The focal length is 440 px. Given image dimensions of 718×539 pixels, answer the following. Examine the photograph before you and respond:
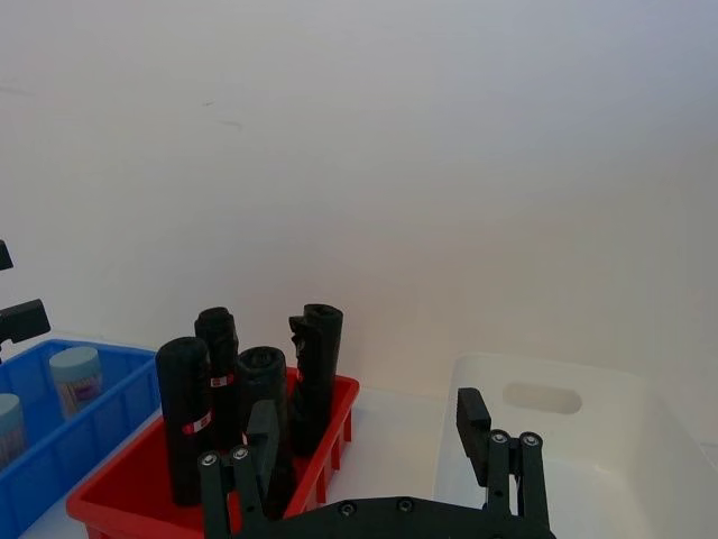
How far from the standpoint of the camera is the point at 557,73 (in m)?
0.44

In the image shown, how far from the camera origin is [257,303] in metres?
0.63

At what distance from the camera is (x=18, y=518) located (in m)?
0.37

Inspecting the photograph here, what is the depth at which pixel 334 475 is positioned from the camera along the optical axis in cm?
46.6

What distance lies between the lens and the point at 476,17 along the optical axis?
17.60 inches

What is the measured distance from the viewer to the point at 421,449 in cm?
49.8

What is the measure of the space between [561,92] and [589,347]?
28.8 cm

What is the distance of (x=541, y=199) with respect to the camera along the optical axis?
0.48 meters

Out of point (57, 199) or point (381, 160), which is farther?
point (57, 199)

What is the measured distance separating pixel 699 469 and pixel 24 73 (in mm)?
892

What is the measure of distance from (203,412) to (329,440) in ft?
0.38

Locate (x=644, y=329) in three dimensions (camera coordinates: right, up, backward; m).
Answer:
(0.323, -0.067, -0.494)

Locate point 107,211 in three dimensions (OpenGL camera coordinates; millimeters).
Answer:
(-371, 87, -651)

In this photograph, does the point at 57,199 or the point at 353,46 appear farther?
the point at 57,199

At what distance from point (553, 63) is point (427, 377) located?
1.300 ft

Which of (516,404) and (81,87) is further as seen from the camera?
(81,87)

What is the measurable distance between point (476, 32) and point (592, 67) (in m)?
0.12

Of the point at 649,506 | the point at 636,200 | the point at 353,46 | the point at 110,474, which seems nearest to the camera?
the point at 110,474

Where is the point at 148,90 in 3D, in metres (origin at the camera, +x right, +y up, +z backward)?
(-0.273, 0.235, -0.574)

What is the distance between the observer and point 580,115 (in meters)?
0.45

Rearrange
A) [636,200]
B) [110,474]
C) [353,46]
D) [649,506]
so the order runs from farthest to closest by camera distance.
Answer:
1. [353,46]
2. [636,200]
3. [649,506]
4. [110,474]

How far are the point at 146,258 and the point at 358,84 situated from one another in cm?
40.4

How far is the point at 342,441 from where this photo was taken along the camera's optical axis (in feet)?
1.60
